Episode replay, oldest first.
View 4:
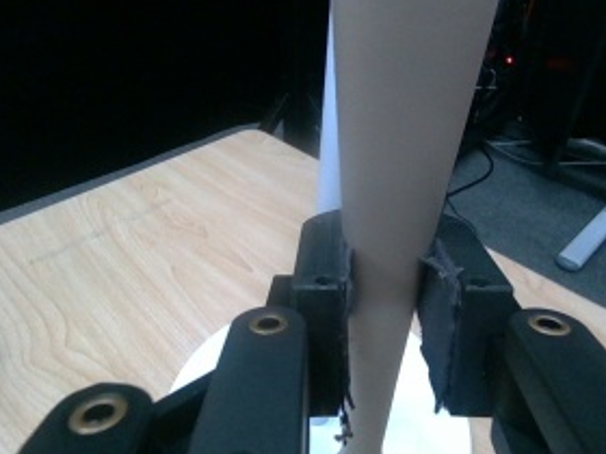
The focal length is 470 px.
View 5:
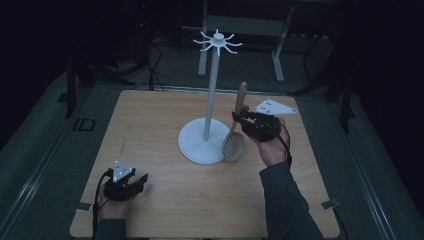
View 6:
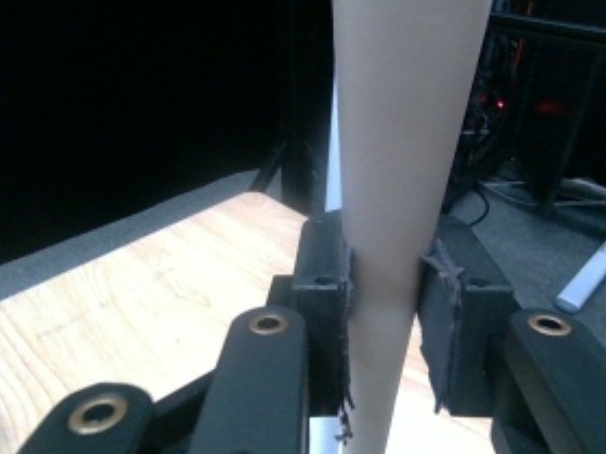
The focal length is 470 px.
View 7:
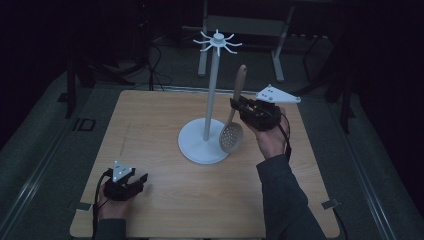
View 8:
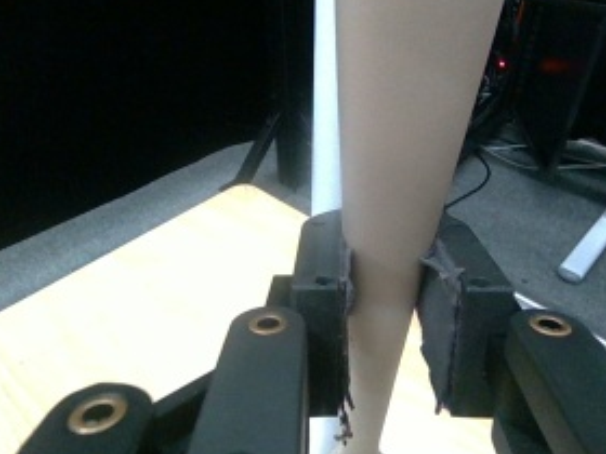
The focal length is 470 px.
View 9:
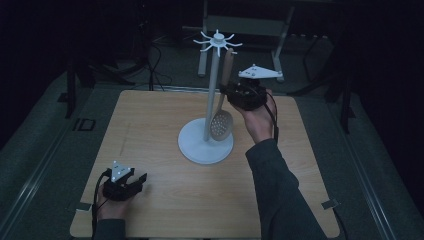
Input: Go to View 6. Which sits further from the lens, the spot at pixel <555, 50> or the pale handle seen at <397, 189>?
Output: The spot at pixel <555, 50>.
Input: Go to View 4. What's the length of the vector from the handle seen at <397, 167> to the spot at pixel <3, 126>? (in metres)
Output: Around 1.463m.
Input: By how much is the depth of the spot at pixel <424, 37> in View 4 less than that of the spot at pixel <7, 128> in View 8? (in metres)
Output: 1.181m.
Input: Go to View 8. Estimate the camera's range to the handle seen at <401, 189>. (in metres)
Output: Around 0.076m.
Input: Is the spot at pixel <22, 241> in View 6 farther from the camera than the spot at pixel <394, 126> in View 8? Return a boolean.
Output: True
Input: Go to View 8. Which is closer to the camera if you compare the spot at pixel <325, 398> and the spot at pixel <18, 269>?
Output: The spot at pixel <325, 398>.
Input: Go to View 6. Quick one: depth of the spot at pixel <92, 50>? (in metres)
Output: Around 1.298m.
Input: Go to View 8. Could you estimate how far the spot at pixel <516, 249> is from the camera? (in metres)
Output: Around 1.386m.
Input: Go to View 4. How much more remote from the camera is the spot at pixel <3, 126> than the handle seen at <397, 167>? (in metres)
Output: Around 1.203m.
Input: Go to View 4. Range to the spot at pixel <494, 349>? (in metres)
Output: Around 0.073m.
